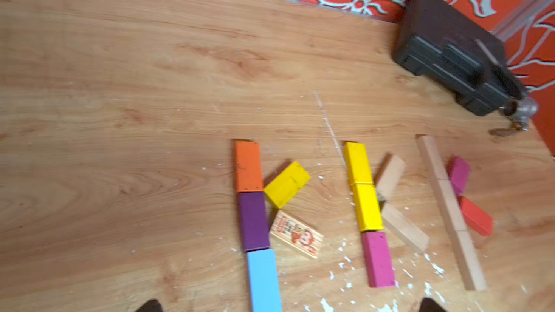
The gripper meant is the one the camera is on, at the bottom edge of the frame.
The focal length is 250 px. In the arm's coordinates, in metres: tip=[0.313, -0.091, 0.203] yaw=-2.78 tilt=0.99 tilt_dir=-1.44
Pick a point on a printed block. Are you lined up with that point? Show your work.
Printed block: at (296, 235)
Spot straight below the gripper: (229, 310)
Gap right in the picture ≈ 0.067 m
Gap up in the picture ≈ 0.072 m
Picture right, in the arm's axes = (cos(yaw), sin(yaw)) = (cos(-2.78), sin(-2.78)) = (-0.935, -0.354)
Picture up, in the arm's axes = (-sin(yaw), cos(yaw)) = (0.354, -0.935)
Move = gap right × picture right + gap up × picture up = 0.067 × (-0.935, -0.354) + 0.072 × (0.354, -0.935) = (-0.037, -0.091) m
New position = tip + move = (0.313, -0.091) + (-0.037, -0.091) = (0.276, -0.182) m
Distance to move = √((-0.037)² + (-0.091)²) = 0.098 m
Lined up (within 0.02 m)? 0.098 ≥ 0.02, so no
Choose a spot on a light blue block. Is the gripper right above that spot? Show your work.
Light blue block: at (264, 284)
Spot straight below the gripper: (229, 310)
Gap right in the picture ≈ 0.031 m
Gap up in the picture ≈ 0.022 m
Picture right, in the arm's axes = (cos(yaw), sin(yaw)) = (cos(-2.78), sin(-2.78)) = (-0.935, -0.354)
Picture up, in the arm's axes = (-sin(yaw), cos(yaw)) = (0.354, -0.935)
Move = gap right × picture right + gap up × picture up = 0.031 × (-0.935, -0.354) + 0.022 × (0.354, -0.935) = (-0.021, -0.032) m
New position = tip + move = (0.313, -0.091) + (-0.021, -0.032) = (0.292, -0.123) m
Distance to move = √((-0.021)² + (-0.032)²) = 0.038 m
Lined up (within 0.02 m)? 0.038 ≥ 0.02, so no
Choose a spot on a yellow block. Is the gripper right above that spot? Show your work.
Yellow block: at (286, 183)
Spot straight below the gripper: (229, 310)
Gap right in the picture ≈ 0.053 m
Gap up in the picture ≈ 0.130 m
Picture right, in the arm's axes = (cos(yaw), sin(yaw)) = (cos(-2.78), sin(-2.78)) = (-0.935, -0.354)
Picture up, in the arm's axes = (-sin(yaw), cos(yaw)) = (0.354, -0.935)
Move = gap right × picture right + gap up × picture up = 0.053 × (-0.935, -0.354) + 0.130 × (0.354, -0.935) = (-0.004, -0.140) m
New position = tip + move = (0.313, -0.091) + (-0.004, -0.140) = (0.309, -0.231) m
Distance to move = √((-0.004)² + (-0.140)²) = 0.140 m
Lined up (within 0.02 m)? 0.140 ≥ 0.02, so no
